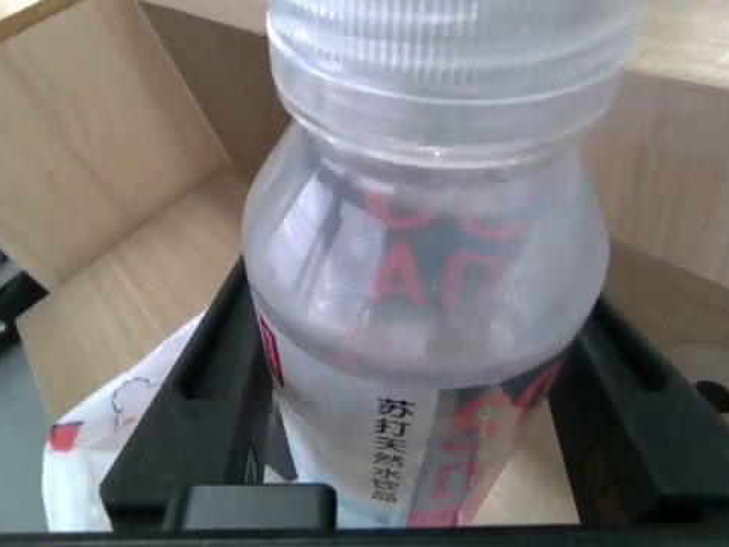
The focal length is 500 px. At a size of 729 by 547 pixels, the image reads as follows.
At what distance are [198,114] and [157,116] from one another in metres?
0.049

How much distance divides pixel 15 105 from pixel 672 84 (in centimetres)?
60.6

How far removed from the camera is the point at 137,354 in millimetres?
492

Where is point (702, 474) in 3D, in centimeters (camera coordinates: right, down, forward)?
(4.5, 2.7, 6.7)

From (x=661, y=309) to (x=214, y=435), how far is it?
405 mm

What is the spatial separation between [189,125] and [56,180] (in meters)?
0.168

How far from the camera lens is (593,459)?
8.5 cm

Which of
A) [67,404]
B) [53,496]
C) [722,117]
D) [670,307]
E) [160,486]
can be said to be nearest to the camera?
[160,486]

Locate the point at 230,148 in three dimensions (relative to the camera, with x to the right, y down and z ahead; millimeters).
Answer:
(-178, -166, 651)

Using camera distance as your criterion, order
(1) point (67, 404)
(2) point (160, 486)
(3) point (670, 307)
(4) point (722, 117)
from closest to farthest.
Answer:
(2) point (160, 486) < (4) point (722, 117) < (3) point (670, 307) < (1) point (67, 404)

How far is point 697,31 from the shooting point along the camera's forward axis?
0.494 ft

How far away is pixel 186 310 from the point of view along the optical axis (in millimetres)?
518

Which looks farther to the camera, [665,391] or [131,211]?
[131,211]

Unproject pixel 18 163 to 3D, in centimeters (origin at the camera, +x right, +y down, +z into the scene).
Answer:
(-38.8, -12.4, 54.5)

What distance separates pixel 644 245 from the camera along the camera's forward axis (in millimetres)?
405

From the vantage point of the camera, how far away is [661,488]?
0.066 m

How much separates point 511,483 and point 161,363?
270 millimetres

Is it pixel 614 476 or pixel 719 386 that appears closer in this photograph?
pixel 614 476

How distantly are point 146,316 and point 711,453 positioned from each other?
0.537m

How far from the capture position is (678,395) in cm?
7.9

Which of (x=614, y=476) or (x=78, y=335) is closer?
(x=614, y=476)

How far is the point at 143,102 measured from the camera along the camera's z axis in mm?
582

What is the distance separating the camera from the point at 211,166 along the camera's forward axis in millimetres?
669
